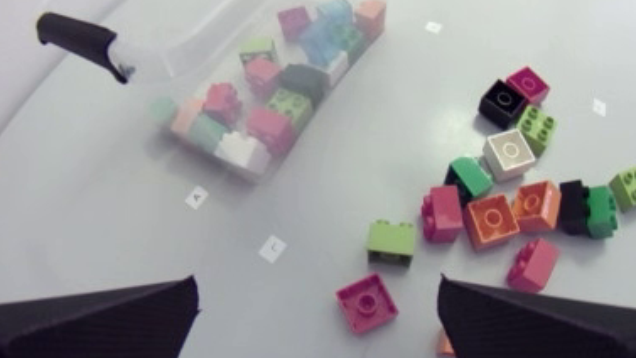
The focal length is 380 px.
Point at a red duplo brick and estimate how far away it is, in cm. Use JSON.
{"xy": [366, 301], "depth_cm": 24.9}
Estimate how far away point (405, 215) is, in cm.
28.5
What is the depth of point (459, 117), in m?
0.32
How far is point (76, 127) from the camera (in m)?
0.39
